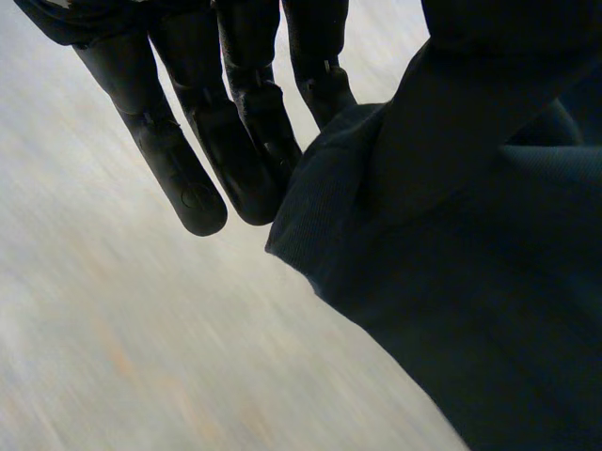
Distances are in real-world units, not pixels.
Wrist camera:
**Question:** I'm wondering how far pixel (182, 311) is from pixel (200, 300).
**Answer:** ~27 mm

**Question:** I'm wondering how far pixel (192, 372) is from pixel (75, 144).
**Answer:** ~350 mm

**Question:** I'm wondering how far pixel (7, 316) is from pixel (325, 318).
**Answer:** ~404 mm

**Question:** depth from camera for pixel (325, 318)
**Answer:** ~490 mm

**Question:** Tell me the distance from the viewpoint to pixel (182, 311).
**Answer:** ~482 mm

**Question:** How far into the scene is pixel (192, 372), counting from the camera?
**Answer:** ~475 mm

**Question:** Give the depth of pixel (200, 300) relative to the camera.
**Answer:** ~485 mm

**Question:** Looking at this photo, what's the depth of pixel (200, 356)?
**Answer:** ~475 mm

